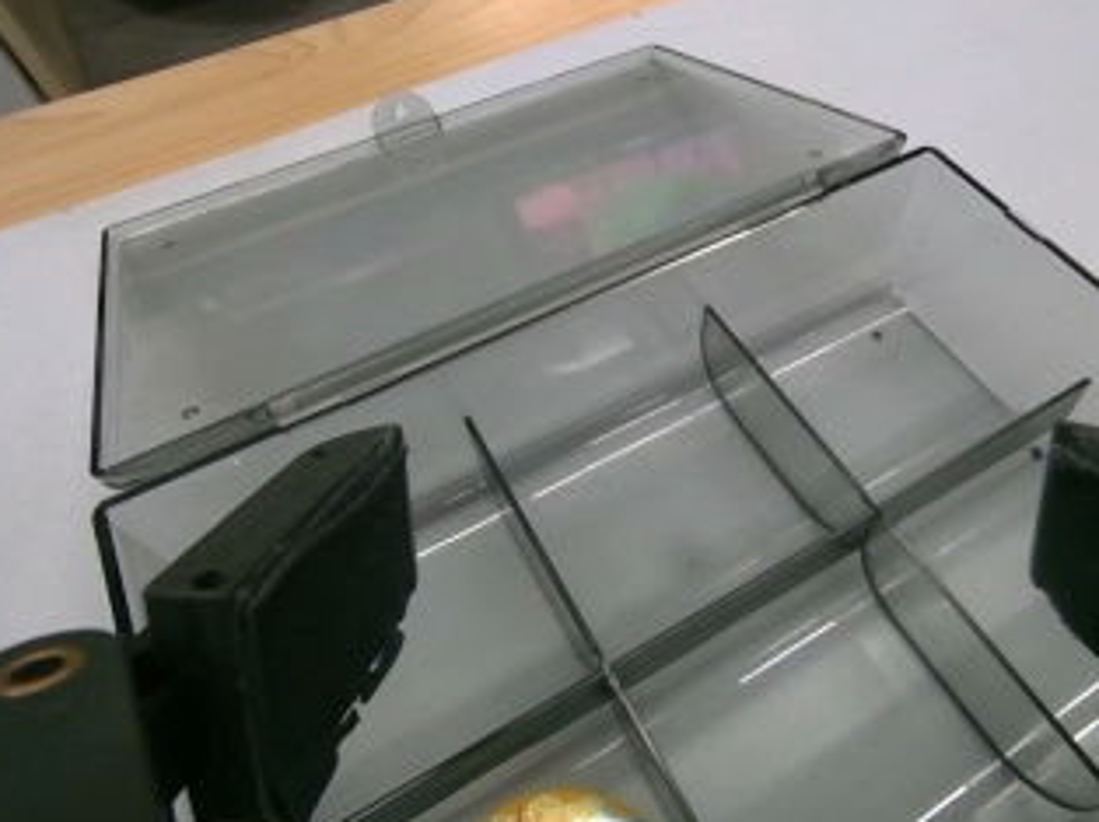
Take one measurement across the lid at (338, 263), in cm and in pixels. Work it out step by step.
Real size ~ 18.8 cm
Edges: (99, 367), (751, 84)
Size in the image = sqrt((751 - 99)**2 + (367 - 84)**2) = 711 px
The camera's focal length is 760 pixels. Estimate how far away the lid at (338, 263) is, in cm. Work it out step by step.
Depth = focal length * real size / size in the image = 760 * 18.8 / 711 = 20.1 cm
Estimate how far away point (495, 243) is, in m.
0.217
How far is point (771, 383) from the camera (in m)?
0.161
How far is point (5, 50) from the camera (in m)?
1.075
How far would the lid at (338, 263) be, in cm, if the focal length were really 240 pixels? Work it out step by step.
Depth = focal length * real size / size in the image = 240 * 18.8 / 711 = 6.3 cm
